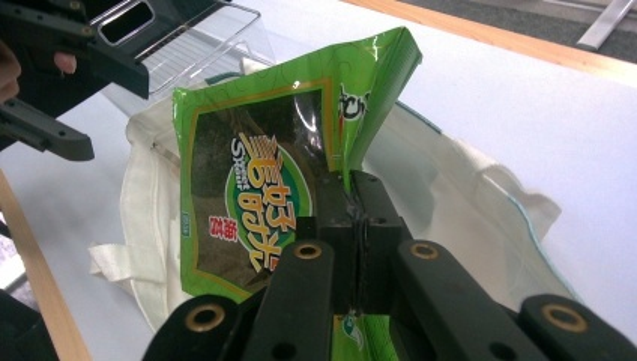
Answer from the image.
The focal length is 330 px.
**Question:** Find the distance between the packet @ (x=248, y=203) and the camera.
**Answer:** It's about 14.7cm away.

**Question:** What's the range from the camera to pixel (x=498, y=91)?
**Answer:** Approximately 34.0cm.

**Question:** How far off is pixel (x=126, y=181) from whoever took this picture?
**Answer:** It's roughly 24.0cm from the lens.

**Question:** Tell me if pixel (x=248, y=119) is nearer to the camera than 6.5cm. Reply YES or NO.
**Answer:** NO

